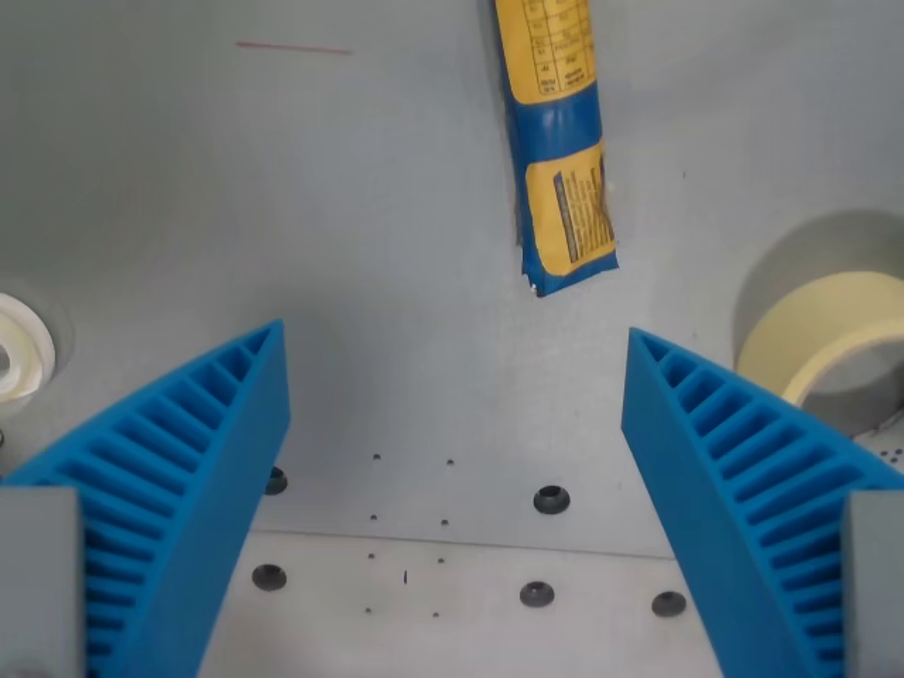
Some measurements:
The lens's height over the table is 0.35 m.
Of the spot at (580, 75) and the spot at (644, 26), the spot at (580, 75) is higher.
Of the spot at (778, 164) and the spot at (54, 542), the spot at (778, 164) is lower.
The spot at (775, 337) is 0.02 m above the table.
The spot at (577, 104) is 0.03 m above the table.
